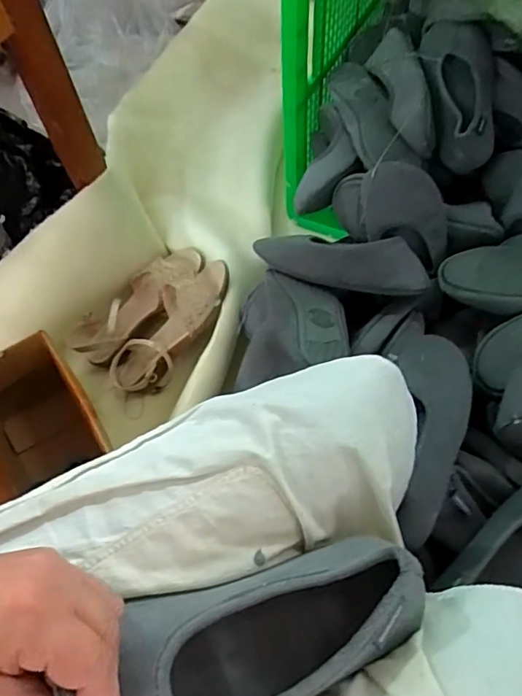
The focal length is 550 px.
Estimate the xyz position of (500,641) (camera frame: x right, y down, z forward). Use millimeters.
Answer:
(137, 168, 317)

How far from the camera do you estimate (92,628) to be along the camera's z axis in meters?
0.260

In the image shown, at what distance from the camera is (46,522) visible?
0.353 m

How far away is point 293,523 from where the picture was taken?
358 millimetres

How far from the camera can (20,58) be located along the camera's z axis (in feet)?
2.059

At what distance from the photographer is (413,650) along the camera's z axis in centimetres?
31.9

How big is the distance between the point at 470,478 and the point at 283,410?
33.8cm

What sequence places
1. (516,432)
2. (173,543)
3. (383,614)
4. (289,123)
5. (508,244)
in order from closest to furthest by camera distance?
(383,614) → (173,543) → (516,432) → (508,244) → (289,123)

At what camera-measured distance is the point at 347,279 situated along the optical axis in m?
0.709

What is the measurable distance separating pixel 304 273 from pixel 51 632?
0.555 metres

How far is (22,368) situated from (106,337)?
127 millimetres

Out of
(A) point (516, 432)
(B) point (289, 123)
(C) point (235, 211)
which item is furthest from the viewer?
(C) point (235, 211)

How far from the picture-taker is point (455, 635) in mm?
327

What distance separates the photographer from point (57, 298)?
850mm

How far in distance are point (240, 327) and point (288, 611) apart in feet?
1.716

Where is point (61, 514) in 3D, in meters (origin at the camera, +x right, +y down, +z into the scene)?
(-0.128, 0.107, 0.355)

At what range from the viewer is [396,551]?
12.56 inches

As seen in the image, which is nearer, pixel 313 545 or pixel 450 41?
pixel 313 545

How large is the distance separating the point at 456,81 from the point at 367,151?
0.150m

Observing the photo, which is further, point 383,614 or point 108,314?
point 108,314

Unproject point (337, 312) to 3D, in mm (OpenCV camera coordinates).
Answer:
(95, -44, 690)

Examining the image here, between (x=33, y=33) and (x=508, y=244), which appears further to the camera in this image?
(x=508, y=244)

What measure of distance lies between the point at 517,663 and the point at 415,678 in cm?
5.8
